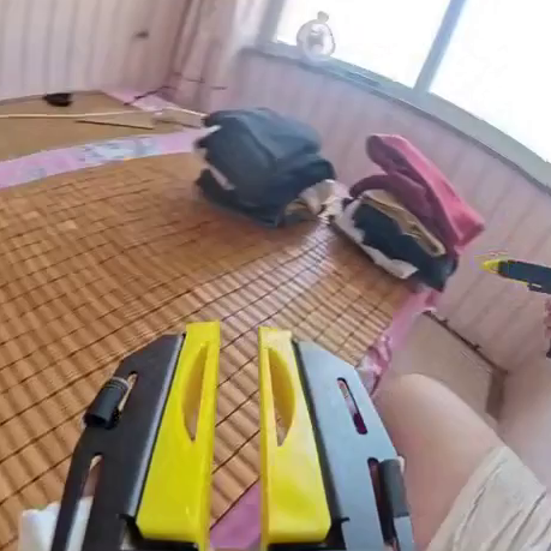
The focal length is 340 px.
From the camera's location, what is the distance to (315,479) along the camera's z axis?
0.215 feet

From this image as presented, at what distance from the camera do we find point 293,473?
67 mm

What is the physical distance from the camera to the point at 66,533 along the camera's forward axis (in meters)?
0.047

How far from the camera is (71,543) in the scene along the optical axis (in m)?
0.045

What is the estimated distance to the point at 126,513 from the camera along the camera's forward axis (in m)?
0.053

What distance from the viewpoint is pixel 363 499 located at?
0.200 ft

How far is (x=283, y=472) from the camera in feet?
0.219

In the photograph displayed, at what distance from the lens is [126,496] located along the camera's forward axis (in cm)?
5.6

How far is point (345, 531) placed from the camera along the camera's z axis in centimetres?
5.4
